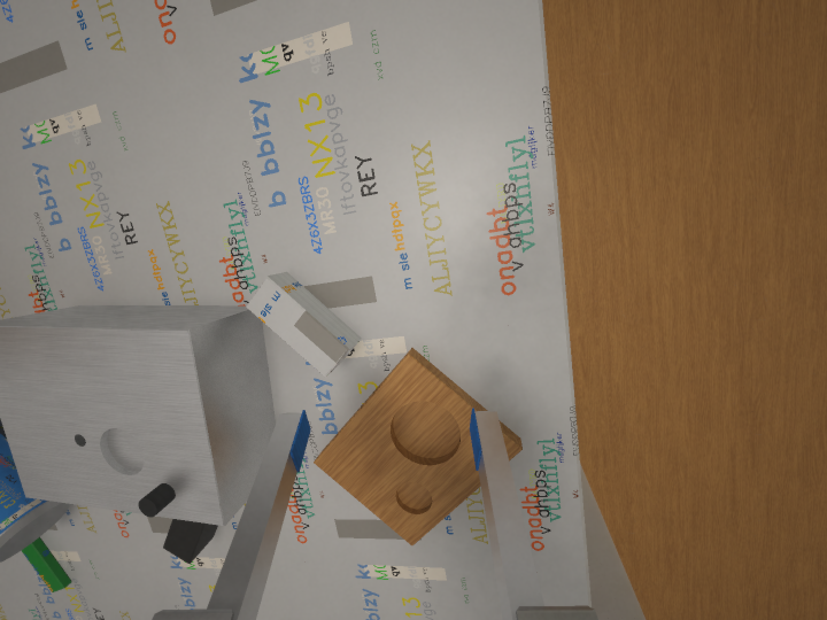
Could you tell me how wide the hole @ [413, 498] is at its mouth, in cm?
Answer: 2.1
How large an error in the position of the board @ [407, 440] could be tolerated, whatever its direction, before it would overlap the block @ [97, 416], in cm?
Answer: 2.9
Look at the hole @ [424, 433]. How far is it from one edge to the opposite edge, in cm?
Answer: 3.9
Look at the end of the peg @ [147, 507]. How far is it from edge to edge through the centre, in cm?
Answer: 1.1
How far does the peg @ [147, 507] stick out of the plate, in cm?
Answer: 1.1
